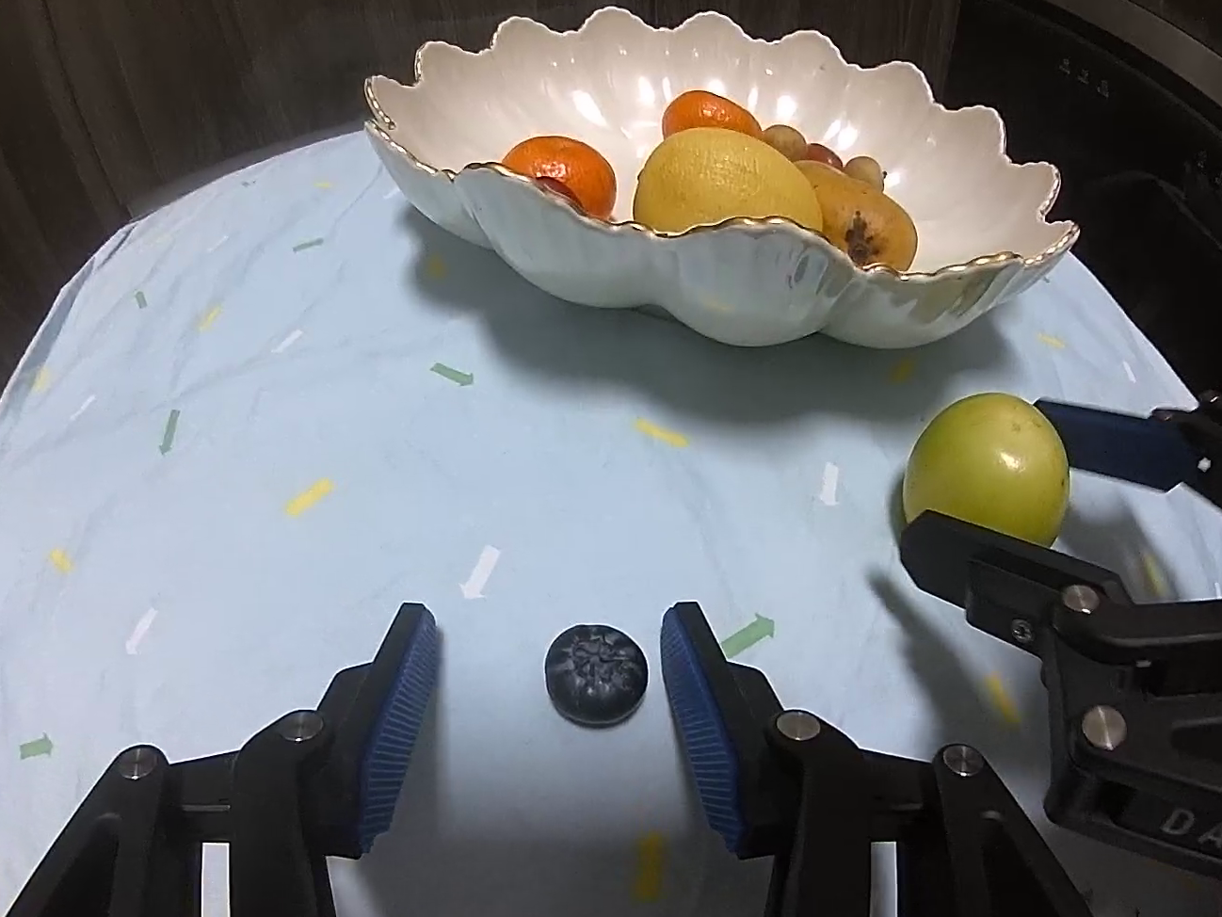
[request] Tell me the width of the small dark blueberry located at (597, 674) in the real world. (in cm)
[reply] about 2.1 centimetres
